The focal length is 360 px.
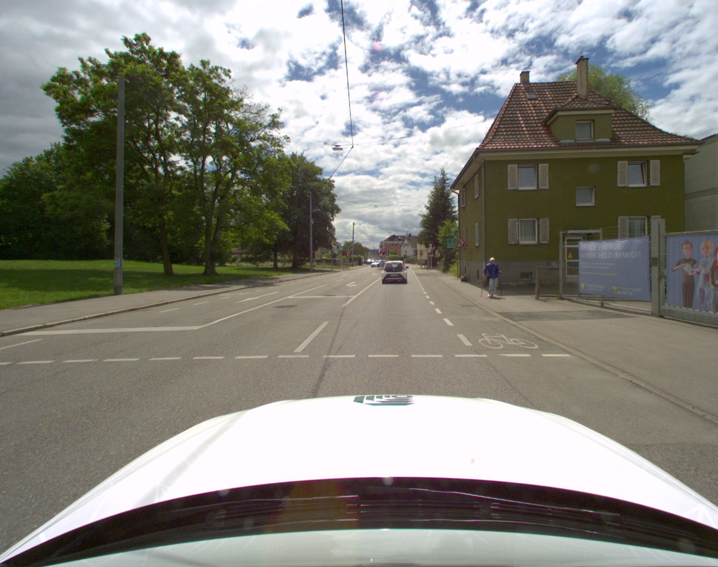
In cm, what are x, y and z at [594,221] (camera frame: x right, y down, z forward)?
(1188, -309, 1739)

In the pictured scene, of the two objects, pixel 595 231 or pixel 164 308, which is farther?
pixel 595 231

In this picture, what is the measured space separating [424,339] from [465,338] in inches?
31.2

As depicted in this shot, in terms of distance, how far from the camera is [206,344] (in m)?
7.14

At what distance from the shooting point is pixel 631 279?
9372 millimetres

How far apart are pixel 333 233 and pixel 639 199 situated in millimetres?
38532

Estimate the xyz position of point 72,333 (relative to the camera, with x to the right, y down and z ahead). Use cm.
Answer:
(-666, 113, 896)

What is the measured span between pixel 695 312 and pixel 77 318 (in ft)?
52.7

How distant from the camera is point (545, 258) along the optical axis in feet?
58.6

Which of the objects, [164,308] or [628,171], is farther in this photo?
[628,171]

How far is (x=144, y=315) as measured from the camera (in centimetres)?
1195

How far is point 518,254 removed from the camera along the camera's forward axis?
18.0m

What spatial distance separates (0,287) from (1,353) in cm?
1359

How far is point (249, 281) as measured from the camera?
89.8 ft

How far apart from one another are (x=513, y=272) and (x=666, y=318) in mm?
10012

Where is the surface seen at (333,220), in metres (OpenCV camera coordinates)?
(-3.81, -9.74, 55.80)

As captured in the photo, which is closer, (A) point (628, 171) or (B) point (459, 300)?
(B) point (459, 300)

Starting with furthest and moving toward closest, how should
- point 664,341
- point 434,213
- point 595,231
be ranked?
point 434,213, point 595,231, point 664,341

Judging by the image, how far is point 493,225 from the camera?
59.3 ft

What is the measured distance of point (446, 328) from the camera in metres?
8.02

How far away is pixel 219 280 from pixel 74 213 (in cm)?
936

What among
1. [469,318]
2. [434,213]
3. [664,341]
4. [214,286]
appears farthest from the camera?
[434,213]

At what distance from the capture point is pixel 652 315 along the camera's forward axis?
8.69m
